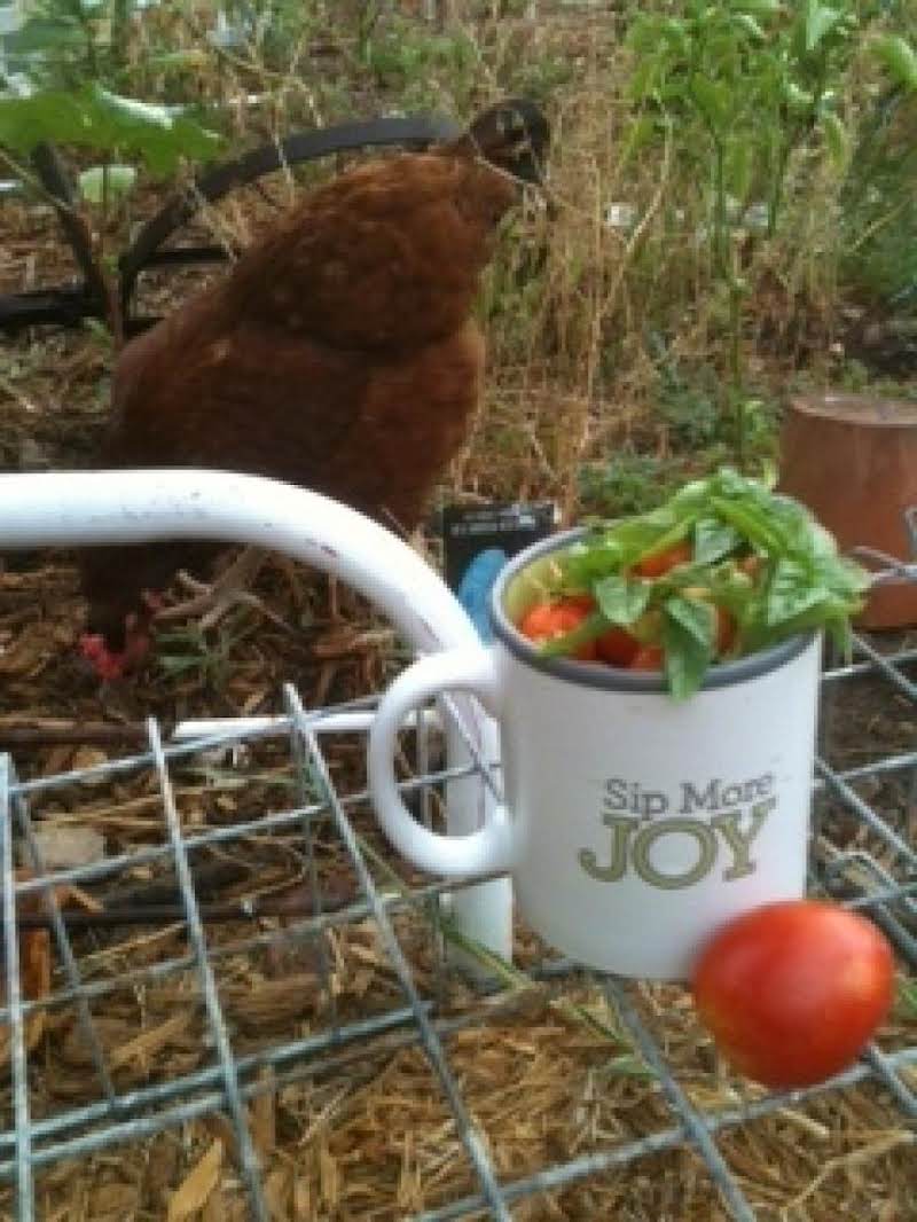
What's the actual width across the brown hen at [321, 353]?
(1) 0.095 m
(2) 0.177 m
2

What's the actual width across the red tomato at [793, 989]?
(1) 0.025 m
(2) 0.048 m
2

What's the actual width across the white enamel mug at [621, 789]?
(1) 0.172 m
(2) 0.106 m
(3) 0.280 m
2

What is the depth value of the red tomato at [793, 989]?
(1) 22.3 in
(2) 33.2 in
1

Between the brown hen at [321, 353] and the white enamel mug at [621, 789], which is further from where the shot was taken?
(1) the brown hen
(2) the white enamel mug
1

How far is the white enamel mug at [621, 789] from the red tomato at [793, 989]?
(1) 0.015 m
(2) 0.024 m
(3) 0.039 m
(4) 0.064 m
4

